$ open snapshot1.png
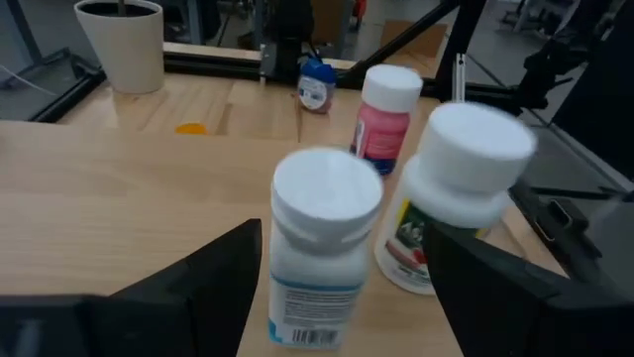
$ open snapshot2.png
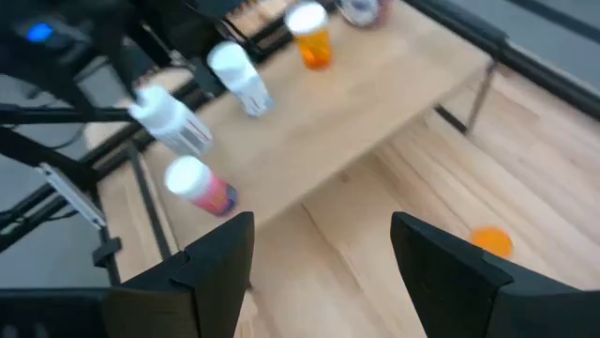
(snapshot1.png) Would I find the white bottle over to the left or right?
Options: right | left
right

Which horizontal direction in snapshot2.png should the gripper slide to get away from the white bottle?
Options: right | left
right

